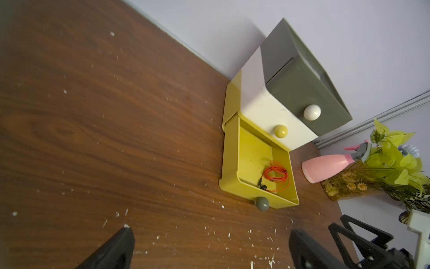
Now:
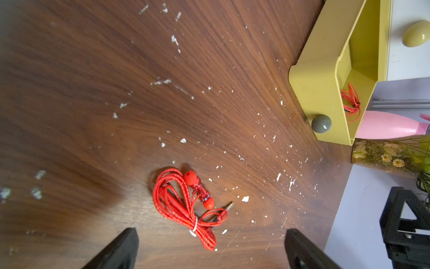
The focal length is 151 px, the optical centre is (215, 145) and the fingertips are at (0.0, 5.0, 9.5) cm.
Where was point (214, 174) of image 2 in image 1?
out of view
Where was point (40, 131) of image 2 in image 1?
out of view
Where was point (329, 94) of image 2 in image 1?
[249, 188]
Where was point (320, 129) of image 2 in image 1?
[263, 207]
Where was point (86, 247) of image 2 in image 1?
out of view
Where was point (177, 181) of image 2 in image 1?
out of view
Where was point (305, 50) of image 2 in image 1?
[223, 167]
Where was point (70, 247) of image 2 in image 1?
out of view
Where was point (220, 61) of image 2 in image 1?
[161, 215]
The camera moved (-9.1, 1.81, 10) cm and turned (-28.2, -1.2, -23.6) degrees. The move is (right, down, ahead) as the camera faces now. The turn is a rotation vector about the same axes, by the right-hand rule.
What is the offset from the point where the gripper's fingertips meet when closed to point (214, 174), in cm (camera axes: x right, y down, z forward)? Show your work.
In image 1: out of view, so can't triangulate
Estimated depth ≈ 16.5 cm
Right of the camera ≈ -0.1 cm
Down from the camera ≈ 2.9 cm
Offset = (right, down, depth) - fingertips = (-0.1, 2.9, 16.5) - (0.0, 5.0, 9.5) = (-0.1, -2.1, 7.0) cm
Is that point where the fingertips would close? no
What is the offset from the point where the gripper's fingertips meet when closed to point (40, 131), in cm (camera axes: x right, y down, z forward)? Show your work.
In image 1: out of view, so can't triangulate
Estimated depth ≈ 8.1 cm
Right of the camera = (x - centre x) · depth / focal length = (40 - 215) · 8.1 / 151 = -9.4 cm
Down from the camera = (y - centre y) · depth / focal length = (131 - 145) · 8.1 / 151 = -0.8 cm
Offset = (right, down, depth) - fingertips = (-9.4, -0.8, 8.1) - (0.0, 5.0, 9.5) = (-9.4, -5.8, -1.4) cm
Is that point where the fingertips would close? no
